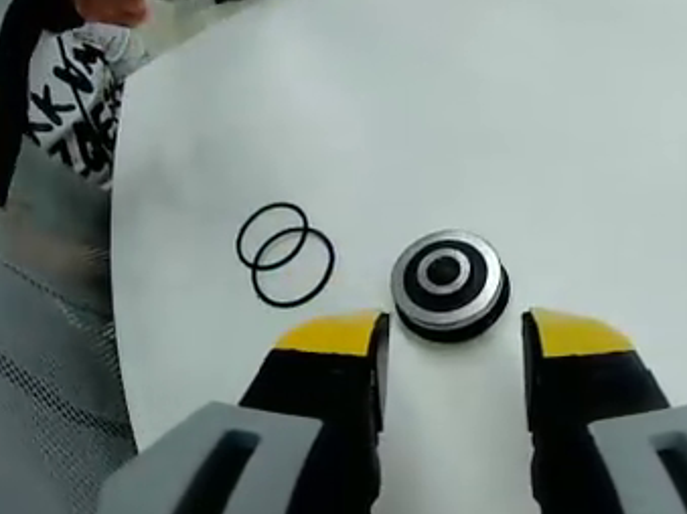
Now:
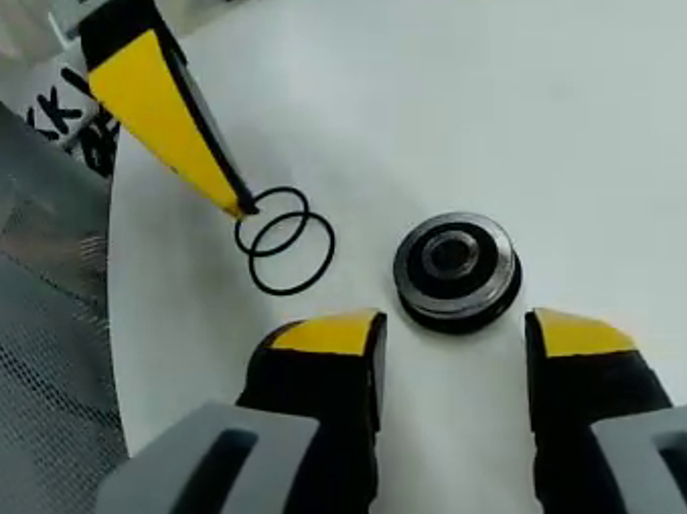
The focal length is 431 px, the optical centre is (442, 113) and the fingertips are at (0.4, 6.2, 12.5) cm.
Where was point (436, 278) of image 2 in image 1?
[431, 292]
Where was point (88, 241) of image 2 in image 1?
[90, 253]
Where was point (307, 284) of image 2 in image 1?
[308, 297]
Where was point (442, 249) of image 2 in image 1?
[436, 266]
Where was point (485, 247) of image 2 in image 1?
[475, 264]
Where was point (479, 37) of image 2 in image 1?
[466, 49]
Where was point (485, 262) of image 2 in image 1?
[476, 277]
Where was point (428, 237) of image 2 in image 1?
[423, 254]
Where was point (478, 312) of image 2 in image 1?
[471, 323]
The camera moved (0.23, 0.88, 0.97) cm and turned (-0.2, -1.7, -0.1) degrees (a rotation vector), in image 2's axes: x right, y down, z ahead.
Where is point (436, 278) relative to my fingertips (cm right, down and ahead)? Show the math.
Match in image 1: (431, 292)
Lens distortion: too large to triangulate
Depth ≈ 13.1 cm
Right of the camera ≈ -0.2 cm
Down from the camera ≈ 5.3 cm
Offset = (right, down, depth) - fingertips = (-0.2, 5.3, 13.1) - (0.4, 6.2, 12.5) = (-0.6, -0.9, 0.6) cm
Between the fingers? maybe
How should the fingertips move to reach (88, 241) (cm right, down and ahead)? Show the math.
Match in image 1: (90, 253)
Lens distortion: too large to triangulate
Depth ≈ 20.9 cm
Right of the camera ≈ -24.2 cm
Down from the camera ≈ 8.7 cm
Offset = (right, down, depth) - fingertips = (-24.2, 8.7, 20.9) - (0.4, 6.2, 12.5) = (-24.6, 2.5, 8.4) cm
Between the fingers? no
